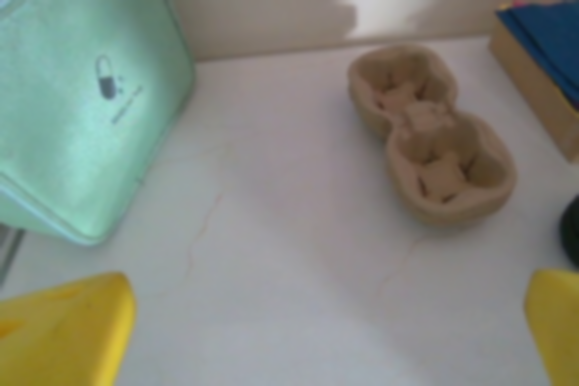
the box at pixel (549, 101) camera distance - 42.9 cm.
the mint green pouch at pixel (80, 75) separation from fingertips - 32.8 cm.
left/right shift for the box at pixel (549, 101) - Right by 24.6 cm.
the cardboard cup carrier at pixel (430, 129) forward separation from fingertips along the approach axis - 28.1 cm.
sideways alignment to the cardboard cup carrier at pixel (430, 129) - Right by 10.2 cm.
